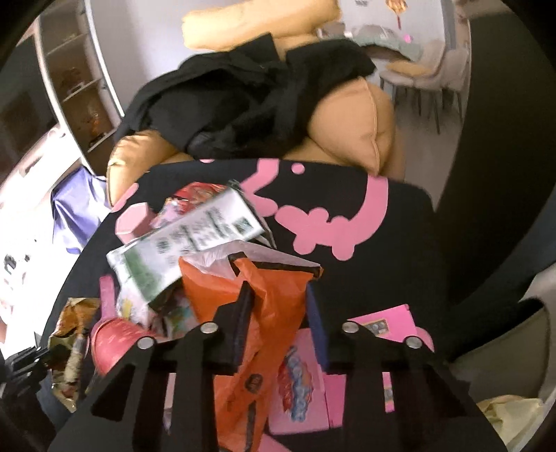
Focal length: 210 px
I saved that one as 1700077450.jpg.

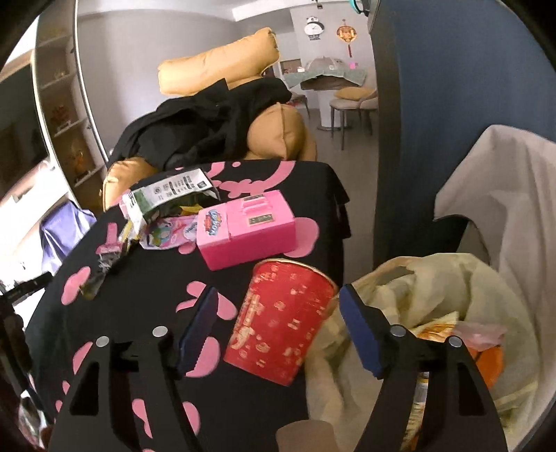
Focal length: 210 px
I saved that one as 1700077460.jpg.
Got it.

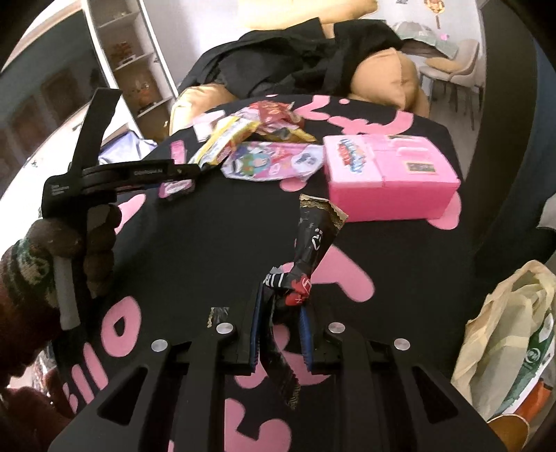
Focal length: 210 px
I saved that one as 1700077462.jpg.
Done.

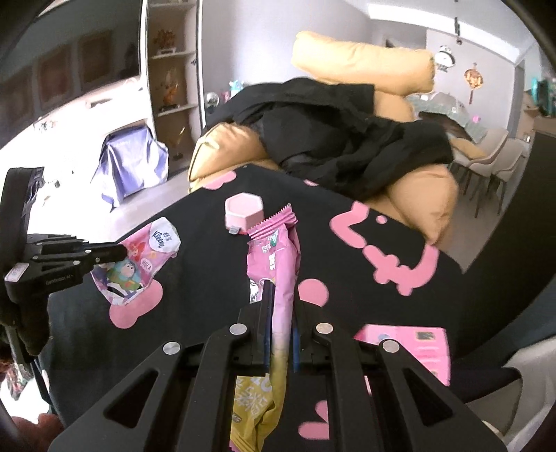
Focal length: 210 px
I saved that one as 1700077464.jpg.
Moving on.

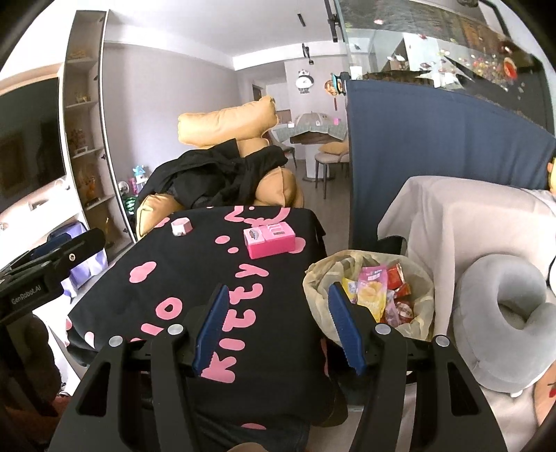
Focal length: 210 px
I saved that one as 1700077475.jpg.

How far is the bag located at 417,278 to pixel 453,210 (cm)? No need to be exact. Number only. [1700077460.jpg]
24
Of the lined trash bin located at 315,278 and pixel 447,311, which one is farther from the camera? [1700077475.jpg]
lined trash bin located at 315,278
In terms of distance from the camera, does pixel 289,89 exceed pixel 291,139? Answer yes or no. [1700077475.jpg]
Yes.
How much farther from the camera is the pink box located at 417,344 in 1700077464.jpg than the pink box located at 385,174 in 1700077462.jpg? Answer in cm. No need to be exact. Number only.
3
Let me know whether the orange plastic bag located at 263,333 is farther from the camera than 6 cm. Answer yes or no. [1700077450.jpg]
Yes.
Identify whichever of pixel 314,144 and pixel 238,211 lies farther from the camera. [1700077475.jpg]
pixel 314,144
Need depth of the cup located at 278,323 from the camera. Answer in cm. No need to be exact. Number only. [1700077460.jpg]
13
